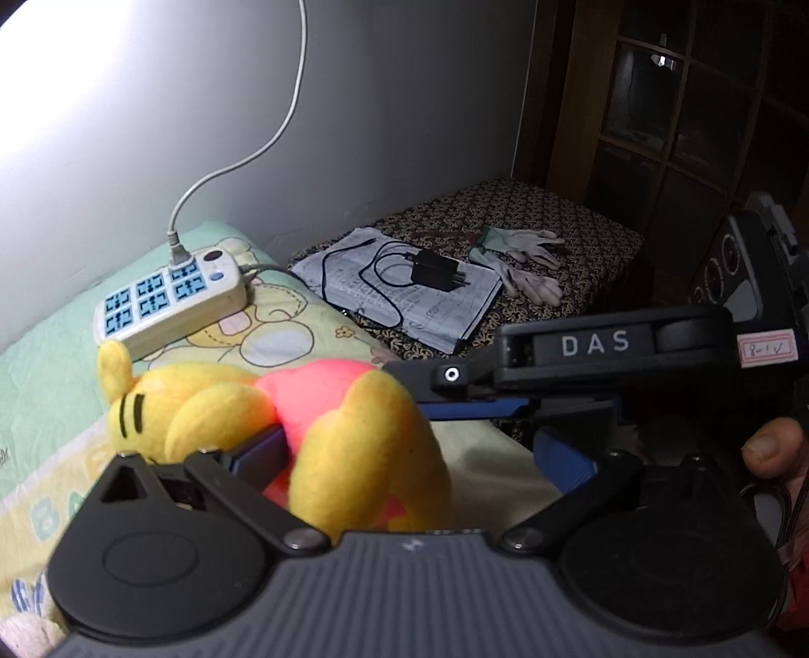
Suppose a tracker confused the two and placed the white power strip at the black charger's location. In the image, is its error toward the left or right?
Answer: right
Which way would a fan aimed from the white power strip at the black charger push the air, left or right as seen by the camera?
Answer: right
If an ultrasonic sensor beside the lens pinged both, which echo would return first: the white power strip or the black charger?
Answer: the white power strip
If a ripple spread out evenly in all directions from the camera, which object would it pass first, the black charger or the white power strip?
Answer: the white power strip
